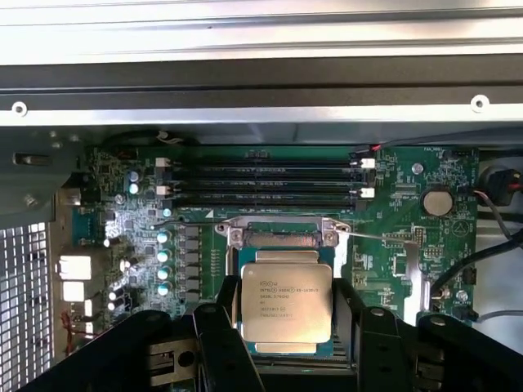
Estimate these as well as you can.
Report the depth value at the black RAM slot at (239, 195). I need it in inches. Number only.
9.7
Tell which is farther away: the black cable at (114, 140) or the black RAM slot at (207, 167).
black RAM slot
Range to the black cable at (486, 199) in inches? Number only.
8.2
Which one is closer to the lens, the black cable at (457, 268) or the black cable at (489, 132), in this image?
black cable at (489, 132)
